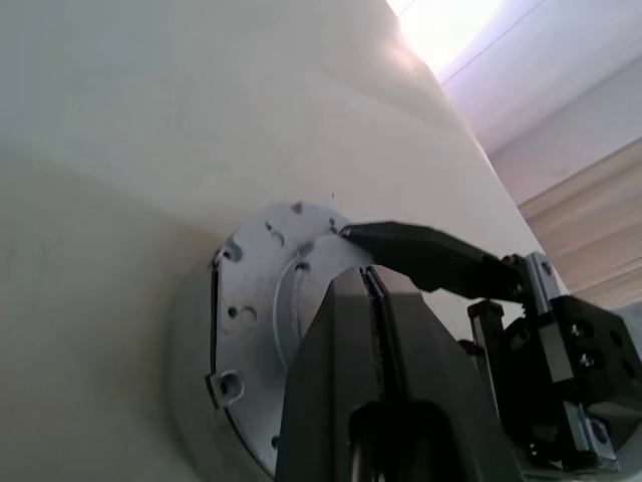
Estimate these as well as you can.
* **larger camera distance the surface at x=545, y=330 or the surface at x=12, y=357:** the surface at x=545, y=330
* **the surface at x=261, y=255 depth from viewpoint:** 118 millimetres
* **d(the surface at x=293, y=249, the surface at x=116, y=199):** 64 millimetres
